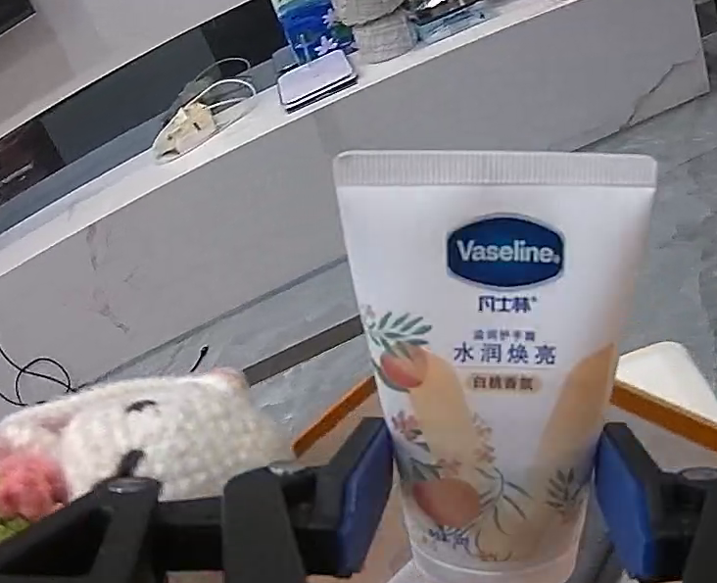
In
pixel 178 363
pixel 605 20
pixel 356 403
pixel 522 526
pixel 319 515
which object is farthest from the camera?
pixel 178 363

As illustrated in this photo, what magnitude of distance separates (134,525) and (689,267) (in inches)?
42.21

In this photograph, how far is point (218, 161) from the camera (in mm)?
1292

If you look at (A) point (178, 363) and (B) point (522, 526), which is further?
(A) point (178, 363)

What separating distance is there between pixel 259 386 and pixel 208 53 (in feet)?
2.33

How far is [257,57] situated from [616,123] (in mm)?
764

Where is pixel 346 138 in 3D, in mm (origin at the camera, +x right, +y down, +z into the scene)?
(-26, -274, 1311)

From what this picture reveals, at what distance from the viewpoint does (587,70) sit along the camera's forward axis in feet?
4.30

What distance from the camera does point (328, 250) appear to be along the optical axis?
4.638 feet

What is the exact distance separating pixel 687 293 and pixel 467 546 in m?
0.96

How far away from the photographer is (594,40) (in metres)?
1.28

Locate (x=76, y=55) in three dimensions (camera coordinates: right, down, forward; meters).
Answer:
(-0.597, -0.470, 1.383)

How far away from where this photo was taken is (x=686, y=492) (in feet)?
0.30

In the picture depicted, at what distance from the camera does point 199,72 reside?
1.49 m

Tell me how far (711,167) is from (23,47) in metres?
1.37

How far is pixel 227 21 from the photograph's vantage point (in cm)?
144.1

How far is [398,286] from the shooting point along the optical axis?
0.12m

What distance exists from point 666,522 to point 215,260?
1.33 m

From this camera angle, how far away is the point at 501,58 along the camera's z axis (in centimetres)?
127.7

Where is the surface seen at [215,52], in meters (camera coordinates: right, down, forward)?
(-0.315, -0.494, 1.475)

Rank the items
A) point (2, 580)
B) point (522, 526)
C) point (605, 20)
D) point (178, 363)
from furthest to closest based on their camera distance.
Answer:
point (178, 363) > point (605, 20) > point (522, 526) > point (2, 580)

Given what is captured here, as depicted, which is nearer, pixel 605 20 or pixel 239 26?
pixel 605 20

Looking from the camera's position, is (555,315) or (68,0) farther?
(68,0)
